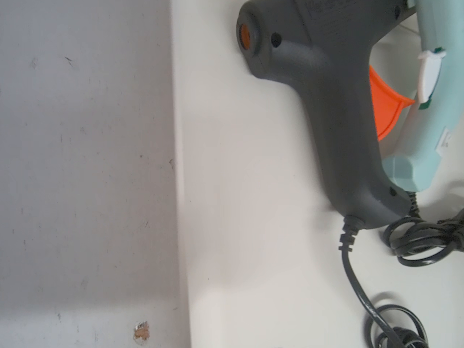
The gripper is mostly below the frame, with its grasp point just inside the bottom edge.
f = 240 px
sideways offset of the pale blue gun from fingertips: right: 15 cm
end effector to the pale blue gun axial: 10 cm
